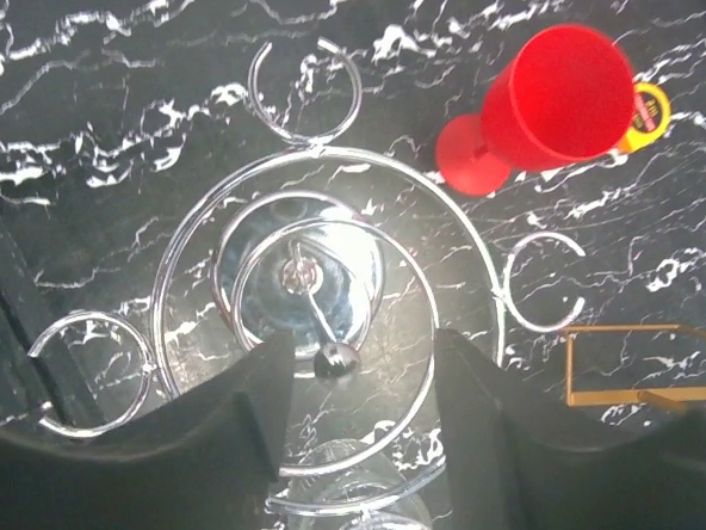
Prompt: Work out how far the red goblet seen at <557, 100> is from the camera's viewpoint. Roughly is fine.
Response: roughly 37 cm

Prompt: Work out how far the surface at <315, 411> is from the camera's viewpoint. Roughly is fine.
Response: roughly 45 cm

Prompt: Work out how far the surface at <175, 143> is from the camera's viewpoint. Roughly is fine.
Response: roughly 43 cm

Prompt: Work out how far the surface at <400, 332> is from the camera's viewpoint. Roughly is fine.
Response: roughly 46 cm

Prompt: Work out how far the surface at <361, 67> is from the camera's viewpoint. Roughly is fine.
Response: roughly 46 cm

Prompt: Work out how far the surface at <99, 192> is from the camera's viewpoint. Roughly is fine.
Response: roughly 43 cm

